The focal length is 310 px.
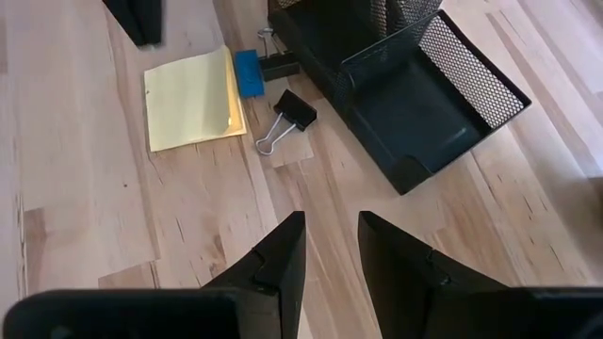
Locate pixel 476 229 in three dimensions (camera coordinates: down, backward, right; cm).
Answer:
(4.6, -24.0, 13.4)

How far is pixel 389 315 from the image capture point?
0.076 m

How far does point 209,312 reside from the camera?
3.4 cm

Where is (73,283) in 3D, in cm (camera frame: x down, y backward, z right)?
(7.8, -20.9, -16.1)

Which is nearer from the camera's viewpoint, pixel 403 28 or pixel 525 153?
pixel 403 28

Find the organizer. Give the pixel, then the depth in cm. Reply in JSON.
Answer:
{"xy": [414, 104], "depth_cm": 27.0}

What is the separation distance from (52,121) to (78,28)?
0.308 feet

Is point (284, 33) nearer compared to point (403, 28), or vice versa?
point (403, 28)

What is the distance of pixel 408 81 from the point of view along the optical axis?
0.276m

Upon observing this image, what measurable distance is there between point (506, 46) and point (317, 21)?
18.9cm

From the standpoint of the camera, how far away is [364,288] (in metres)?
0.220

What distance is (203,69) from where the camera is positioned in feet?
0.882

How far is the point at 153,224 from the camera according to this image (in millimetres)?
225

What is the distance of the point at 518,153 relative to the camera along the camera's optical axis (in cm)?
26.3

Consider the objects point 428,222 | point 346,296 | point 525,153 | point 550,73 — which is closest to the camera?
point 346,296

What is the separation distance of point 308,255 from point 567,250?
205mm

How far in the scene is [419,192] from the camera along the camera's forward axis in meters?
0.246

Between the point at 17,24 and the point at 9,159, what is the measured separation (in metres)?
0.131

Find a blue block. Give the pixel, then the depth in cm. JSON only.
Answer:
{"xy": [249, 72], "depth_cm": 26.5}

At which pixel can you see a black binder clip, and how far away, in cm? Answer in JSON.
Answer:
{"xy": [286, 119], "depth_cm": 25.6}
